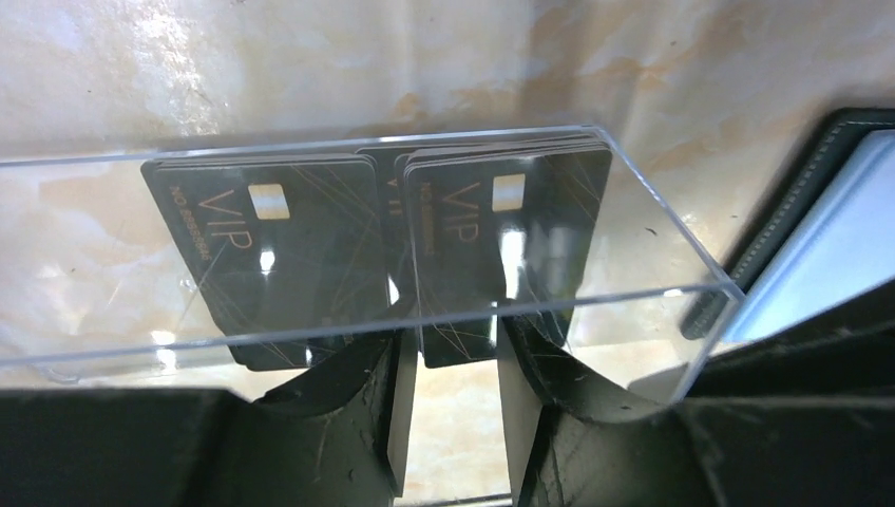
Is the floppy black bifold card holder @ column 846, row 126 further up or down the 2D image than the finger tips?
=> Up.
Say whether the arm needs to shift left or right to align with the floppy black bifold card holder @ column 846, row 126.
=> Right.
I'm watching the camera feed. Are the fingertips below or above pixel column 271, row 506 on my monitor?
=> Above.
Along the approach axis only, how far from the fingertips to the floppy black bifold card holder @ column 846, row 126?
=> Around 2.9 cm.
